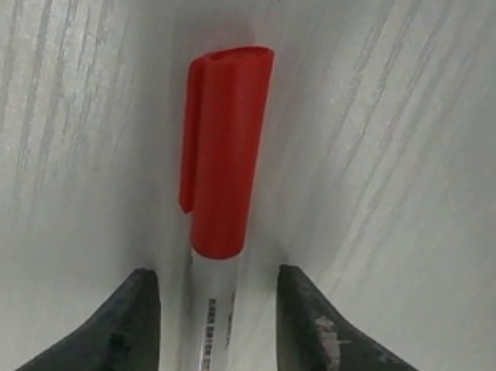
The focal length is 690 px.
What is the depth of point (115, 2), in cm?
12.2
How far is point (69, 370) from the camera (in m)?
0.09
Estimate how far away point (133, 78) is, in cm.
12.8
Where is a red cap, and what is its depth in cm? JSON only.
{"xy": [230, 74], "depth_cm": 11.9}
